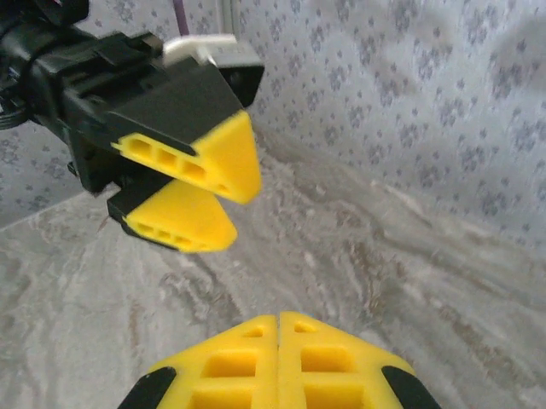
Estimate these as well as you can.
is point column 369, row 285 further away than 8 inches from cam
Write 1 for yes and 0 for no.
1

is point column 120, row 91 further away than 2.1 inches from cam
Write 1 for yes and 0 for no.
1

is point column 275, row 17 further away than 20 inches from cam
Write 1 for yes and 0 for no.
1

